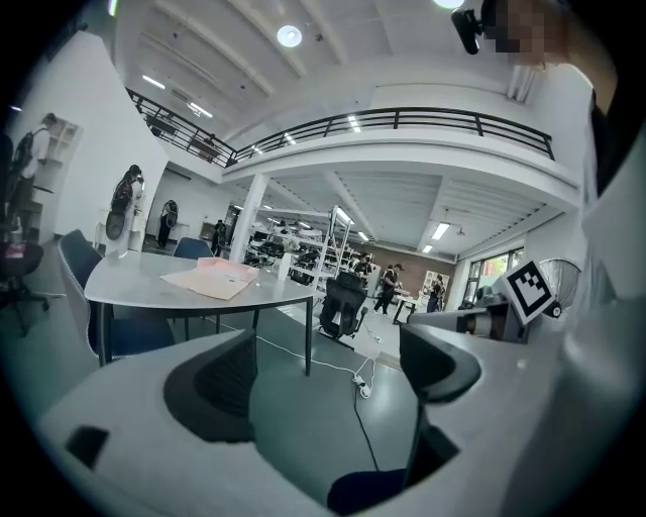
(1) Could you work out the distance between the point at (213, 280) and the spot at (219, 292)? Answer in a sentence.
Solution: As the crow flies, the point at (213, 280) to the spot at (219, 292) is 16cm.
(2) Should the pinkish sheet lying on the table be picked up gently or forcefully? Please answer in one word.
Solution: Gently
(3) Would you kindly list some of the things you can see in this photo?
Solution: I can see tables, chairs, several people, a balcony with a dark railing, a white pillar, ceiling lights and a black-and-white square marker.
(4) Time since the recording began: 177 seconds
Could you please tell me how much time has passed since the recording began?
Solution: 177 seconds have passed since the recording began.
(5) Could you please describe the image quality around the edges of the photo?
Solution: The edges are dark and strongly curved, as if seen through a fisheye lens.
